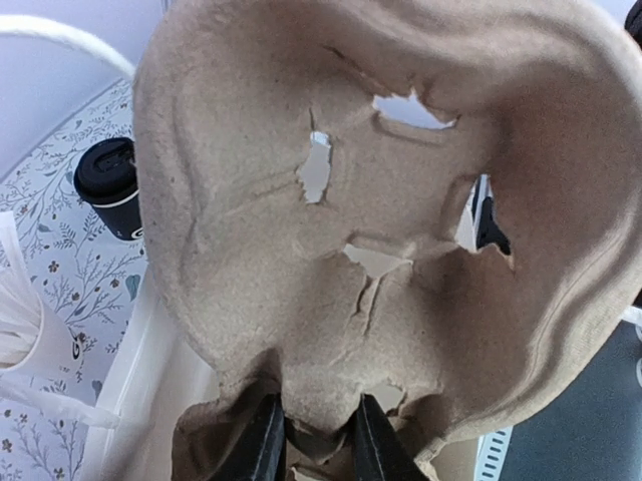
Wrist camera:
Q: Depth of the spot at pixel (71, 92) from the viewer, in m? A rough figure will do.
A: roughly 0.49 m
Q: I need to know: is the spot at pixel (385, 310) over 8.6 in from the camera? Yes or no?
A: no
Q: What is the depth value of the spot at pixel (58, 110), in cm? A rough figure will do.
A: roughly 48 cm
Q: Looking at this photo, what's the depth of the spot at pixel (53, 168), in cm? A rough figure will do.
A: roughly 43 cm
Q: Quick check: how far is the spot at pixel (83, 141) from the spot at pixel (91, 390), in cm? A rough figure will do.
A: roughly 40 cm
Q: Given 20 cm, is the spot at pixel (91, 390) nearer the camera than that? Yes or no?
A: no
